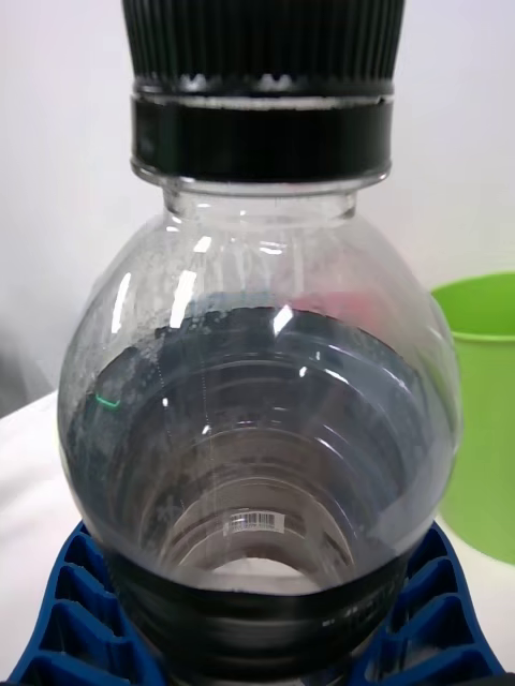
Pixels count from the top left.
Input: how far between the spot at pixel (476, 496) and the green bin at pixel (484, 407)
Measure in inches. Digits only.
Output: 3.7
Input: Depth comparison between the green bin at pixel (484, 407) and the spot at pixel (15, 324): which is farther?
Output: spot at pixel (15, 324)
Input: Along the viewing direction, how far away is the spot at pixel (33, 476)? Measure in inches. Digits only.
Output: 26.7
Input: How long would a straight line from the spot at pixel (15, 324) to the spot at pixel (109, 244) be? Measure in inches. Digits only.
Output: 30.2
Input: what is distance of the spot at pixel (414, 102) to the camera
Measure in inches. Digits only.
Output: 16.4
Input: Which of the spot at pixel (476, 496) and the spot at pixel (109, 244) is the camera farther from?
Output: spot at pixel (109, 244)
